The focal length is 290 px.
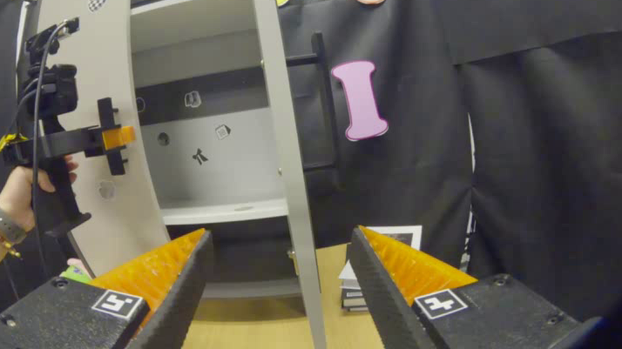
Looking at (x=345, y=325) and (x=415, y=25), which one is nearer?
(x=345, y=325)

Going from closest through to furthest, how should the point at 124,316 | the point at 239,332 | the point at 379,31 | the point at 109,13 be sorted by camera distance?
the point at 124,316
the point at 109,13
the point at 239,332
the point at 379,31

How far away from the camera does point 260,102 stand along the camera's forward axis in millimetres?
743

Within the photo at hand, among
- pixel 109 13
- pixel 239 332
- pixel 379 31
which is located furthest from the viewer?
pixel 379 31

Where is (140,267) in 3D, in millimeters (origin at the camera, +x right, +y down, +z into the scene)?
(-68, 46, 98)

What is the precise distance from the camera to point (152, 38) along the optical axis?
535 mm

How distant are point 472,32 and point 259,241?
1.07 metres

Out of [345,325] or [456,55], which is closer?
[345,325]

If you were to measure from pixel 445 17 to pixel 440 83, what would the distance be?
11.99 inches

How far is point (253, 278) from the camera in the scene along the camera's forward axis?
0.67 meters

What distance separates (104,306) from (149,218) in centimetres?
41.6

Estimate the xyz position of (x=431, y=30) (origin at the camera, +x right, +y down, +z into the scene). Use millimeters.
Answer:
(483, -597, 894)

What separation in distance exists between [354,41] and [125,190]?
827mm

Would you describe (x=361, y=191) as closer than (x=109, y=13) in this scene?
No

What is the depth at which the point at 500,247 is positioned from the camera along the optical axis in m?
0.98

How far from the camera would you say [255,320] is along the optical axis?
0.62 meters

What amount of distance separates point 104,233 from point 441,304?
53.9cm

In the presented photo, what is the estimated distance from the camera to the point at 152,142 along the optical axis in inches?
28.28

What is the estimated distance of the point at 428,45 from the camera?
0.91 meters

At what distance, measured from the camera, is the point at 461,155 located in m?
1.05

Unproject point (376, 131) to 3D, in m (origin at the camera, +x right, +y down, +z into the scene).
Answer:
(0.217, -0.154, 0.910)

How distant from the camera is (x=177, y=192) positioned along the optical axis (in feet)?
2.53

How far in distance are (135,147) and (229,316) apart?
0.54m
